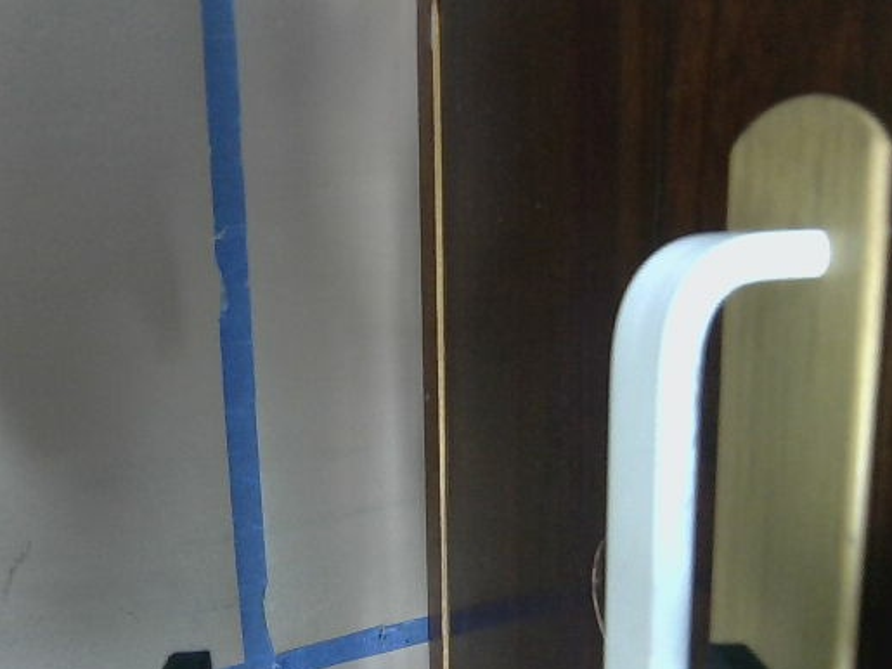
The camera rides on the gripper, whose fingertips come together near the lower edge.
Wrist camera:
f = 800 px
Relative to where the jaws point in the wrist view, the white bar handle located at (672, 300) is 7 cm up.
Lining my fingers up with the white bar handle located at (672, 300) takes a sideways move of 3 cm right.
